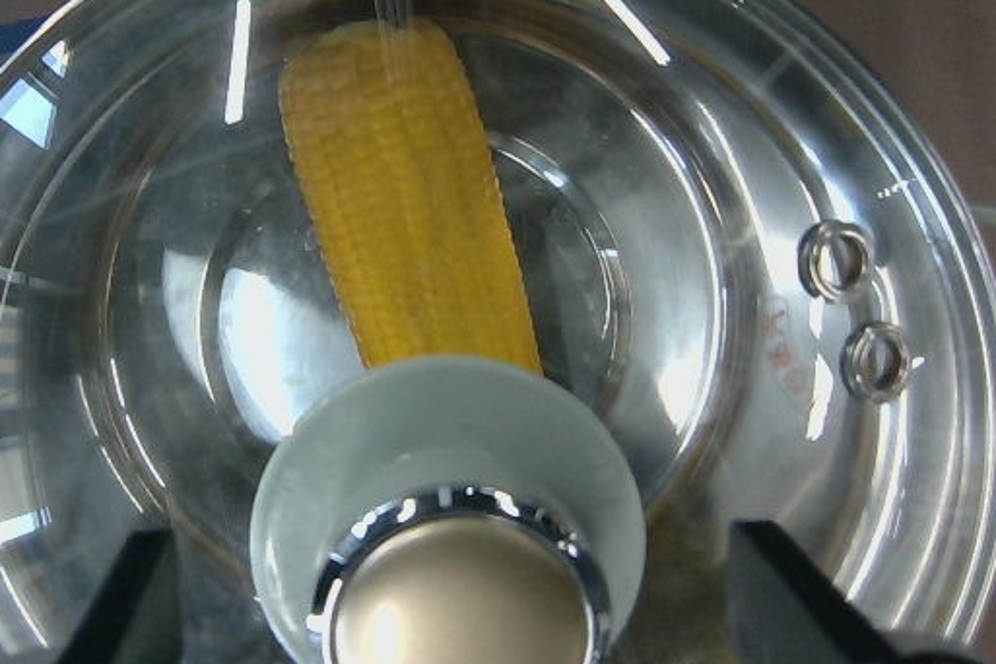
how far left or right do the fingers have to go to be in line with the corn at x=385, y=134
left by 1.1 cm
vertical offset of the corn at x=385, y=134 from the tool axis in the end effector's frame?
up by 7.2 cm
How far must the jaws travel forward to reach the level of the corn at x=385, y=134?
7.0 cm
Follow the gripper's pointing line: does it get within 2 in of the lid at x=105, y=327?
no
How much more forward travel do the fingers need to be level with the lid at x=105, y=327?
9.0 cm
